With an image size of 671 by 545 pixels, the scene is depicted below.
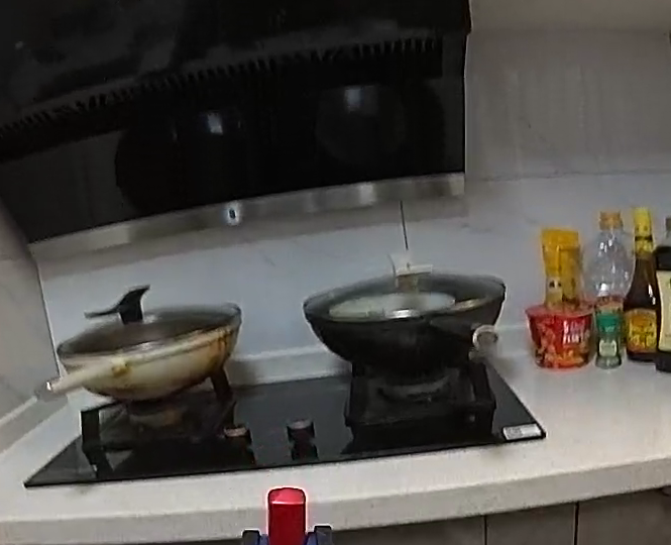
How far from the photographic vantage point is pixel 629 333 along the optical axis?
41.68 inches

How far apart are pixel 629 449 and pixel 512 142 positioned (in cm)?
70.4

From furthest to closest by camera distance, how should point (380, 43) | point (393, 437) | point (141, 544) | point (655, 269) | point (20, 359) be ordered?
1. point (20, 359)
2. point (655, 269)
3. point (380, 43)
4. point (393, 437)
5. point (141, 544)

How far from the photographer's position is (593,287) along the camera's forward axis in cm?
117.5

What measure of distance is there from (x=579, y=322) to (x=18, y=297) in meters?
1.09

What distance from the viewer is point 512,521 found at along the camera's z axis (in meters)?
0.69

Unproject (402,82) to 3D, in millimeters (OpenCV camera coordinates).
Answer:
(116, -331, 1045)

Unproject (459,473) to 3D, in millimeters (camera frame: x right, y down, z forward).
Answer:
(151, 236, 712)

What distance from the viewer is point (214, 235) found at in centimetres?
124.9

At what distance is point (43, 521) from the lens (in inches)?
27.51

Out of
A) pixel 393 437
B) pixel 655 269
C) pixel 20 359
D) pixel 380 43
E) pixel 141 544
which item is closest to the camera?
pixel 141 544

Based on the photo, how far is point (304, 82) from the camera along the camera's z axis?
40.48 inches

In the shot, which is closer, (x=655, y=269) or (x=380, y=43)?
(x=380, y=43)

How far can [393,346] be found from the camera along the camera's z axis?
2.950ft

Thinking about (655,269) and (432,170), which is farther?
(432,170)

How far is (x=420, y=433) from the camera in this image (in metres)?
0.85

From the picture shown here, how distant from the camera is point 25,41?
2.814ft

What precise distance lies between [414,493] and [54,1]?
86.5 centimetres

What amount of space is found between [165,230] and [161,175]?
4.89 inches

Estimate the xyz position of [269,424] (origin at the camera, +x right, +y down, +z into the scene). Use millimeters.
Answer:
(-103, 238, 963)

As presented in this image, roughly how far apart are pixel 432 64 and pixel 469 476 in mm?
655

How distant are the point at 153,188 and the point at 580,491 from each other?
900mm

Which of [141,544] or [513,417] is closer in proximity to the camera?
[141,544]
